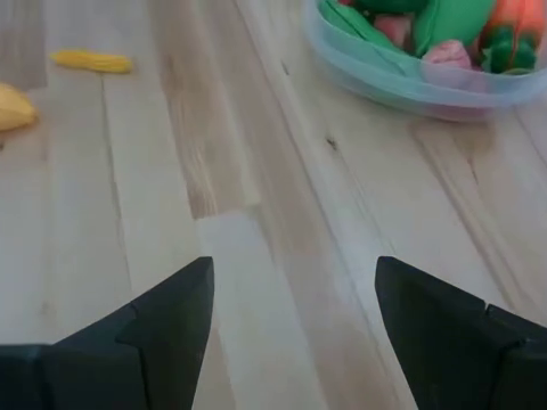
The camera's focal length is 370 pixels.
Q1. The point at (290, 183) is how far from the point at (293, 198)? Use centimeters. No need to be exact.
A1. Approximately 1 cm.

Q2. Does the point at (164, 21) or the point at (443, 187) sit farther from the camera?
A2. The point at (164, 21).

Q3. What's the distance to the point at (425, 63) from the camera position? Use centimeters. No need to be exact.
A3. Approximately 23 cm.

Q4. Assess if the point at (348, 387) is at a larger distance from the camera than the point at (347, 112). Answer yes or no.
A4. No.

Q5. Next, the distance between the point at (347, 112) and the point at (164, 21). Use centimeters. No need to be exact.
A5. Approximately 18 cm.

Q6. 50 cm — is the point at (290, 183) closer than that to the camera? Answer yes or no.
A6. Yes.

